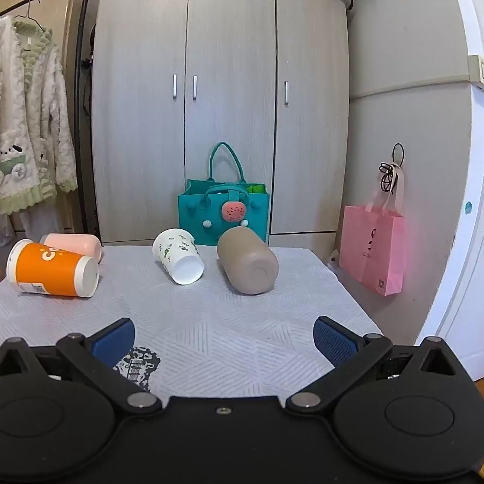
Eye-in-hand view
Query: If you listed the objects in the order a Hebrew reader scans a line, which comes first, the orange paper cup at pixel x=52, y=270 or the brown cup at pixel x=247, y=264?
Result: The brown cup
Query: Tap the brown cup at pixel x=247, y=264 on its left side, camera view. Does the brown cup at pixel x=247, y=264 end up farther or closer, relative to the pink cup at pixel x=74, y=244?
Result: Farther
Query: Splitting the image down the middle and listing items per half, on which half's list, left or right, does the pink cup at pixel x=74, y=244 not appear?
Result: Right
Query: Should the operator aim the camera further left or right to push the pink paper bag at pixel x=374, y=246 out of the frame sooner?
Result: Left
